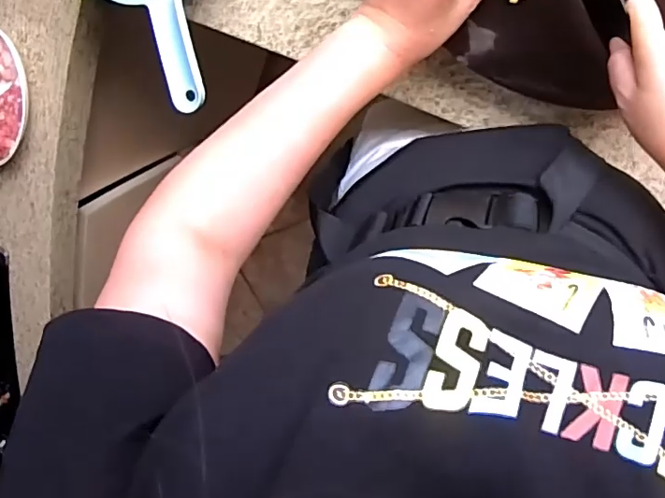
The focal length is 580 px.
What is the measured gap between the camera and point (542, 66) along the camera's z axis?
404 millimetres

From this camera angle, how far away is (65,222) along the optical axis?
0.737 meters

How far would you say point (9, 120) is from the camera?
0.631 m

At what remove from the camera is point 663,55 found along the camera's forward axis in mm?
299

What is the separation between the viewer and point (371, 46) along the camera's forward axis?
1.215 feet

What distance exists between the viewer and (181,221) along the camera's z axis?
14.19 inches

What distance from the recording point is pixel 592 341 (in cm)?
19.5

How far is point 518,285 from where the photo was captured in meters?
0.215
